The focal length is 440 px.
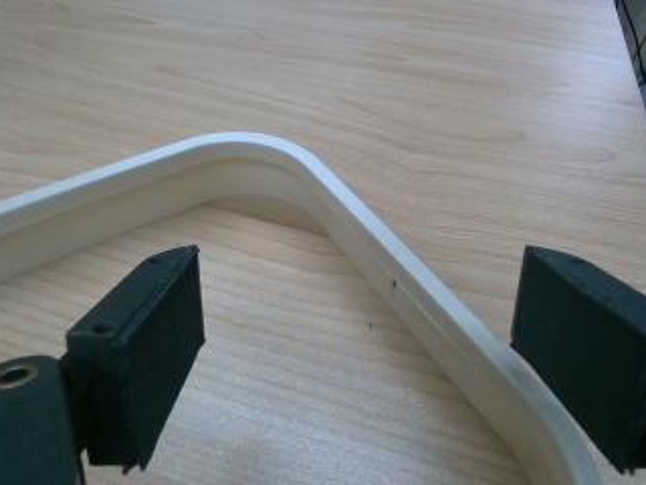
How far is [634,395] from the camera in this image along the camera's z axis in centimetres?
6.7

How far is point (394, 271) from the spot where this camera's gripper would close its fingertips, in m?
0.02

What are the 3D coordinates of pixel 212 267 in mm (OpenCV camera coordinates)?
(-42, 10, 167)

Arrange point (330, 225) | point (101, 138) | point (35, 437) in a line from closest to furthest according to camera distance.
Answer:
point (35, 437)
point (330, 225)
point (101, 138)

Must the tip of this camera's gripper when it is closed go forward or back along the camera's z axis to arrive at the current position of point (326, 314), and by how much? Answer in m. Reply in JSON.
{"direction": "forward", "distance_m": 0.042}

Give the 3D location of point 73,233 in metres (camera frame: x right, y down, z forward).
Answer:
(-0.094, -0.003, 0.164)

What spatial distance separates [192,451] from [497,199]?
0.510 ft

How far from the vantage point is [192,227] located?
18.0cm

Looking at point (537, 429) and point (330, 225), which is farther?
point (330, 225)

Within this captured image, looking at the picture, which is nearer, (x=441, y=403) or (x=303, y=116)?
(x=441, y=403)

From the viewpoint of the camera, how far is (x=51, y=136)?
0.719 ft

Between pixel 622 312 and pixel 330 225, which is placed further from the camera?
pixel 330 225

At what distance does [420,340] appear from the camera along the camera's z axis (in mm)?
145

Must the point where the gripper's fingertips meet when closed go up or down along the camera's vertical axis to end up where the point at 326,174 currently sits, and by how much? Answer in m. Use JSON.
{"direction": "up", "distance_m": 0.030}

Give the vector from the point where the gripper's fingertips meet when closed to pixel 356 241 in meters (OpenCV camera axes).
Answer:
(0.004, -0.007, 0.045)

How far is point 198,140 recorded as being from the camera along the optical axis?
16.4 cm

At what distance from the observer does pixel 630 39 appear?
1.25 metres

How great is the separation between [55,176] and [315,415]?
16.1 centimetres

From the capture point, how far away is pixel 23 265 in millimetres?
161

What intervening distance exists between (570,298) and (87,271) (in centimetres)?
15.9

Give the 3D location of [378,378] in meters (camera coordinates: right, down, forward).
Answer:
(0.018, 0.043, 0.139)

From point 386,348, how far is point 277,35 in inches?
9.22

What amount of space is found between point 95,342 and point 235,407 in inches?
3.14

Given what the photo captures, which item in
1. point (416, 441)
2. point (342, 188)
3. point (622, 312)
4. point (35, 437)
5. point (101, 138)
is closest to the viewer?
point (35, 437)

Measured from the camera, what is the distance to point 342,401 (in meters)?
0.13

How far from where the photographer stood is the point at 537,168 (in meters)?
0.21
